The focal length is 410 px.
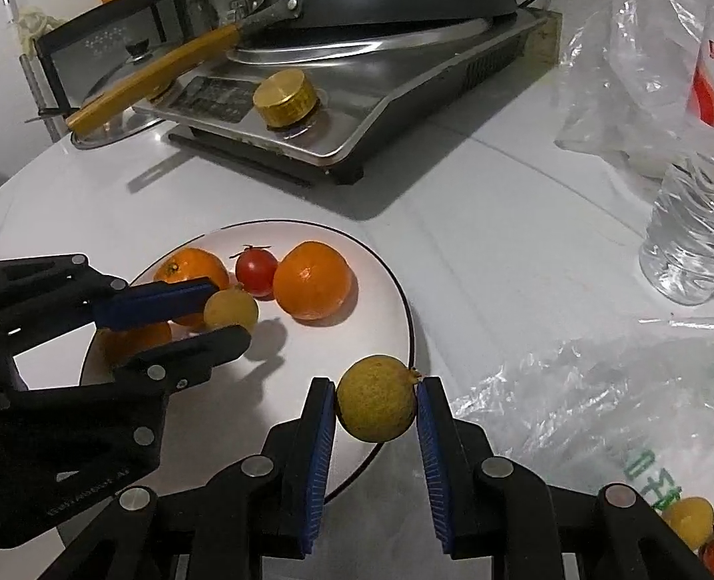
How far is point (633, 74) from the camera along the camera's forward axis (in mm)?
198

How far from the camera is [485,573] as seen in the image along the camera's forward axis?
12.5 centimetres

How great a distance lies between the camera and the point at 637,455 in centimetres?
14.1

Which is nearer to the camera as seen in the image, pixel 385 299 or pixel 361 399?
pixel 361 399

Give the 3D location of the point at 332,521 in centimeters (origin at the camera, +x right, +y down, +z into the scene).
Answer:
(-1.1, 9.6, 15.0)

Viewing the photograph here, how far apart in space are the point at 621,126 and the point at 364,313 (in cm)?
25.2

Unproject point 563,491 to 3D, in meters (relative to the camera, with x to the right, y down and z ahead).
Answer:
(0.043, 0.043, 0.071)

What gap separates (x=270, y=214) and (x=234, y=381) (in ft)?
0.465

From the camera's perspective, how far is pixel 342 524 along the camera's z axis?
0.149 m

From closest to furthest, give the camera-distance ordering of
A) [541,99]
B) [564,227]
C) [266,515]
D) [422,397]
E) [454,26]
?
[266,515] < [422,397] < [564,227] < [454,26] < [541,99]

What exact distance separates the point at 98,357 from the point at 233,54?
0.299 meters

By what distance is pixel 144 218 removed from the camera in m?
0.324

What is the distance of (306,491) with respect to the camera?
2.93 inches

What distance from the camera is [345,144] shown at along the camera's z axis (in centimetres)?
22.1

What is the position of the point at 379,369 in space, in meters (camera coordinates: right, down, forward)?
(0.006, 0.023, 0.116)

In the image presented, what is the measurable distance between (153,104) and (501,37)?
34.3cm

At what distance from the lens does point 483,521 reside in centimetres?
6.6

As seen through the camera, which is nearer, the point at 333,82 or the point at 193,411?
the point at 193,411

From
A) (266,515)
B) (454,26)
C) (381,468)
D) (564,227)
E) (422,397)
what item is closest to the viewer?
(266,515)

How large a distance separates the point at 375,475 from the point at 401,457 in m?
0.013

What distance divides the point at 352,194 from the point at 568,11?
414 millimetres

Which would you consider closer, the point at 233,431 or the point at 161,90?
the point at 233,431

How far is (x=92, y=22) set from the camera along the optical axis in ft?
2.026
